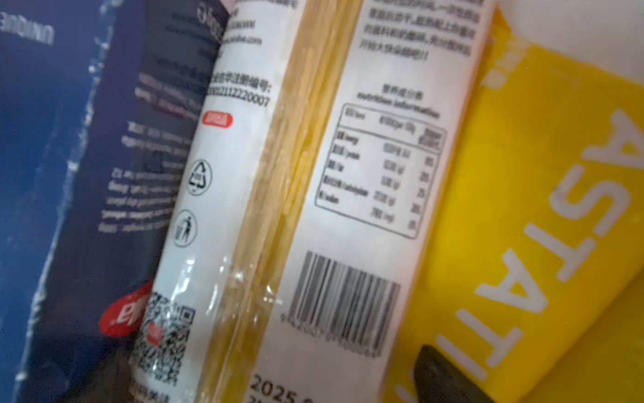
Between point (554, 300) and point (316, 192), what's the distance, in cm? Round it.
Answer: 7
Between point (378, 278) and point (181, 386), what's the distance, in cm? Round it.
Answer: 6
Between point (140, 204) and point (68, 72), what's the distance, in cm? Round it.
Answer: 4
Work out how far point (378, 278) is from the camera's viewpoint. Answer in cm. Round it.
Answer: 9
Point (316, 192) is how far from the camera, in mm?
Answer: 92
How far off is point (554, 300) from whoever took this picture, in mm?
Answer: 103
